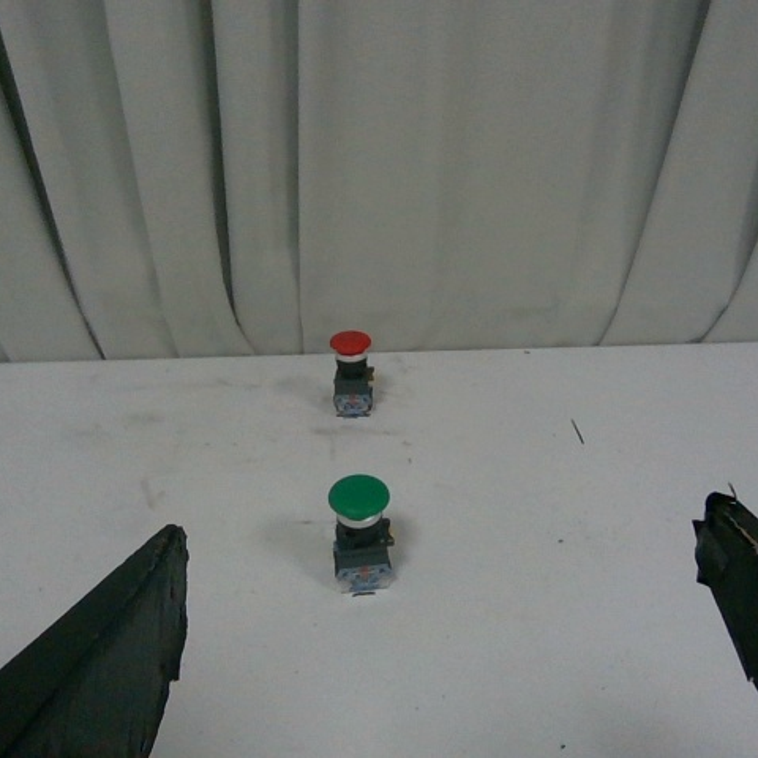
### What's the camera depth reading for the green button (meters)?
0.394 m

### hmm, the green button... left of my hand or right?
left

